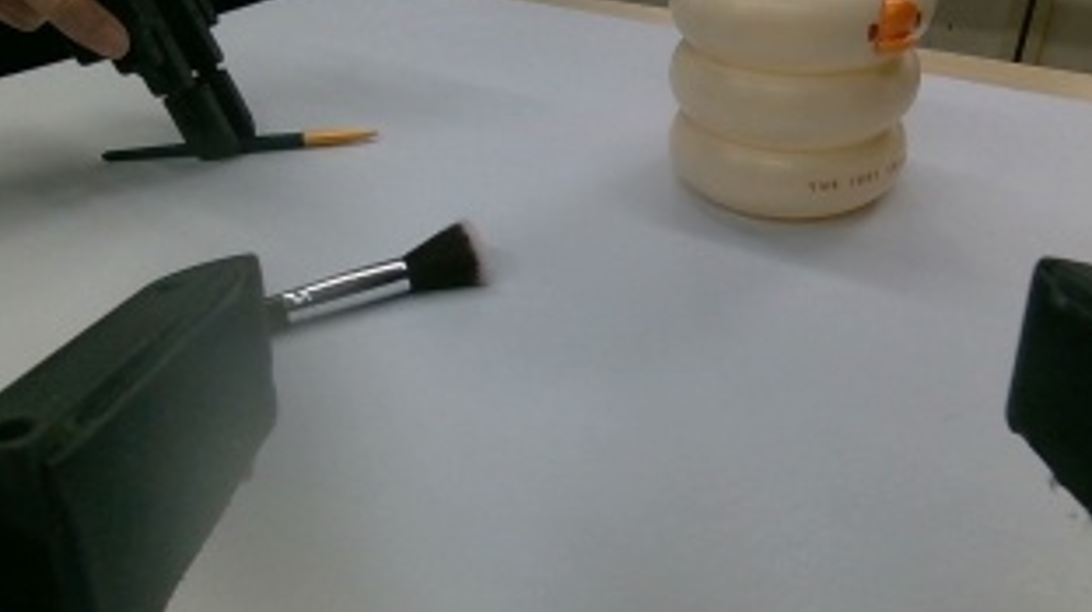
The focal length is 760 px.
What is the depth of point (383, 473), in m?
0.22
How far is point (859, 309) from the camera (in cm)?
26.9
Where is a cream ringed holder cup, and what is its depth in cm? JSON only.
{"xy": [803, 8], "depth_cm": 27.0}
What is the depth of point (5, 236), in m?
0.35
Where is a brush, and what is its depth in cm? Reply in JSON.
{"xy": [439, 267], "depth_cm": 28.9}
